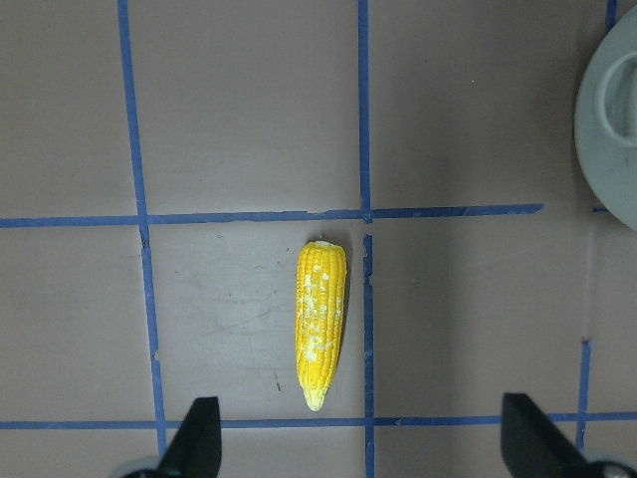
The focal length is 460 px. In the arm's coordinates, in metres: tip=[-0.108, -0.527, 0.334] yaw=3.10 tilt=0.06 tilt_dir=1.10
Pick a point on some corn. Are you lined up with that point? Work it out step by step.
Corn: at (321, 271)
Where the gripper would land: (340, 250)
Error right in the image ≈ -0.018 m
Error up in the image ≈ -0.018 m
Image right, in the arm's axes = (cos(yaw), sin(yaw)) = (cos(3.10), sin(3.10)) = (-0.999, 0.042)
Image up, in the arm's axes = (-sin(yaw), cos(yaw)) = (-0.042, -0.999)
Move = error right × image right + error up × image up = -0.018 × (-0.999, 0.042) + (-0.018) × (-0.042, -0.999) = (0.019, 0.017) m
Goal = tip + move = (-0.108, -0.527) + (0.019, 0.017) = (-0.089, -0.510) m
Length of the move = √(0.019² + 0.017²) = 0.025 m
Lined up (within 0.02 m)? 0.025 ≥ 0.02, so no
